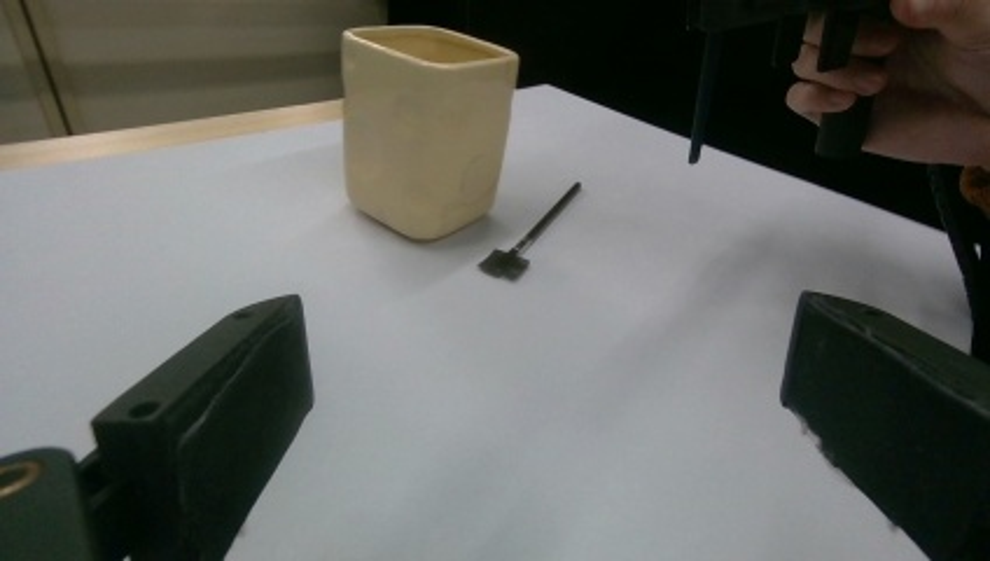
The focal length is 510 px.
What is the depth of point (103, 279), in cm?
25.1
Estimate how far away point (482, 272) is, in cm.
30.8
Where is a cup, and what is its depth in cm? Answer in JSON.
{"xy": [428, 75], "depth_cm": 25.6}
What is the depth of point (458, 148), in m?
0.289
